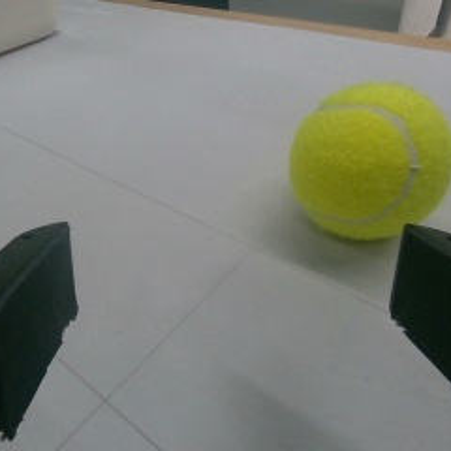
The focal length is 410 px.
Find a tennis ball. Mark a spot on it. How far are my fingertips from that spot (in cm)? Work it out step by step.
Where the fingertips would meet: pixel (226, 256), depth ≈ 11.2 cm
Tennis ball: pixel (373, 145), depth ≈ 15.0 cm
Ahead = object depth - fingertip depth = 15.0 - 11.2 = 3.8 cm
Right of the fingertips ≈ 5.7 cm
Down from the fingertips ≈ -3.8 cm
Total distance = sqrt(ahead^2 + right^2 + down^2) = sqrt(3.8^2 + 5.7^2 + (-3.8)^2) = 7.8 cm
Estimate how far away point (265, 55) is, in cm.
37.4
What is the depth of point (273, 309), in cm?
16.6
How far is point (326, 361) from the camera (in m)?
0.147
